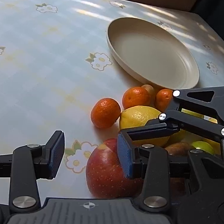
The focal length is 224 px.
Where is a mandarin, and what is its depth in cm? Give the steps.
Pixel: (105, 112)
Edges: (94, 125), (116, 100)
Size in the image = sqrt((116 - 94)**2 + (125 - 100)**2) = 33 px
True size ~ 4.0 cm
Depth = focal length * true size / size in the image = 224 * 4.0 / 33 = 27.2 cm
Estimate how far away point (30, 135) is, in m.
0.241
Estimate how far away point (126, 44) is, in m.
0.419
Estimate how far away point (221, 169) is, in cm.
7.7
